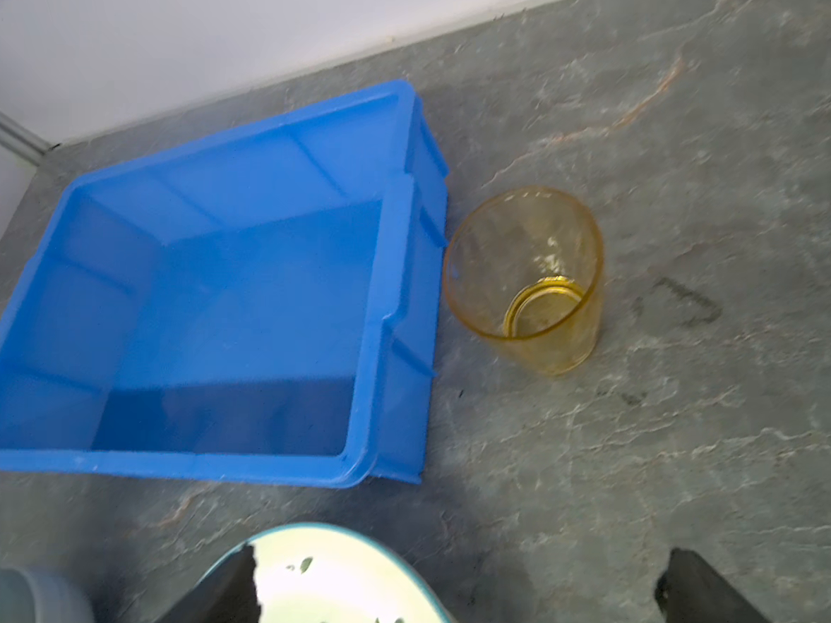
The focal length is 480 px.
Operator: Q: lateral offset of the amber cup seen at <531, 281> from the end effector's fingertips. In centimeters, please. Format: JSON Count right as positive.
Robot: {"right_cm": 5.1}
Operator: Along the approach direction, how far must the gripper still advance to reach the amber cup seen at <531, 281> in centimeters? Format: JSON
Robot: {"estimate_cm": 23.3}
